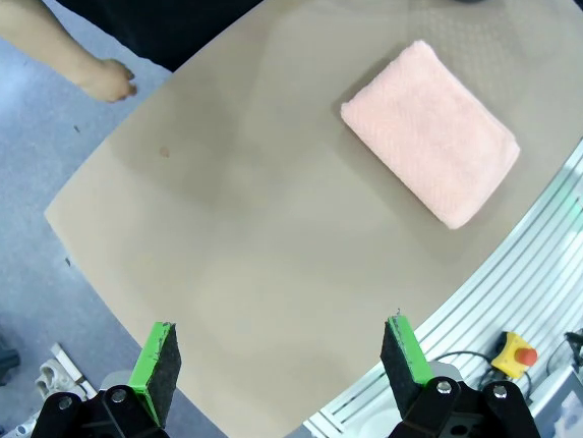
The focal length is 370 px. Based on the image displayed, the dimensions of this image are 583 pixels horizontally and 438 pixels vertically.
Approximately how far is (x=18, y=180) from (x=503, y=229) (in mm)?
1973

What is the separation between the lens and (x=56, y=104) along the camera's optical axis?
150.5 cm

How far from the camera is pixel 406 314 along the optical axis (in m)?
0.57

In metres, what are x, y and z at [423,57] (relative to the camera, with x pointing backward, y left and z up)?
(-0.520, -0.209, 0.255)

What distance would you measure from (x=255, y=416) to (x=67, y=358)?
1.35 metres

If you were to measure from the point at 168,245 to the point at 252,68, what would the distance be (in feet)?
1.08

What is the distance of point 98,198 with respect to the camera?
0.59m

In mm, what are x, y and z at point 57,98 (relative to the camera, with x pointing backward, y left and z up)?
(-1507, 1156, 606)

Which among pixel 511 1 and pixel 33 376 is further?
pixel 33 376

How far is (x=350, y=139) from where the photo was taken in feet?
1.91

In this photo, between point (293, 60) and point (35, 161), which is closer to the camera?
point (293, 60)

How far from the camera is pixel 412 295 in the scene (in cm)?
57.1

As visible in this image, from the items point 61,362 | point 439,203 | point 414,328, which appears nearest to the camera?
point 439,203

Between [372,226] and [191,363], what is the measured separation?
37.5cm

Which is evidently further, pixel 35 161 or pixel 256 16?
pixel 35 161

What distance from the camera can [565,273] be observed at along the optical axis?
70.6 cm

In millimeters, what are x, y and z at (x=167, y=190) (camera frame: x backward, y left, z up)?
(-586, 205, 47)

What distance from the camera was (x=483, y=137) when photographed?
52.0 centimetres

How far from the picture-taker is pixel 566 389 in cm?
63.0

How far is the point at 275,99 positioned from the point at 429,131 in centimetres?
25.4

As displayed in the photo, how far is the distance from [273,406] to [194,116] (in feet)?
1.66

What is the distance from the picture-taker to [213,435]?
141.9 centimetres

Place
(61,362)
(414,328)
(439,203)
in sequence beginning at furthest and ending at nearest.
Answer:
(61,362)
(414,328)
(439,203)
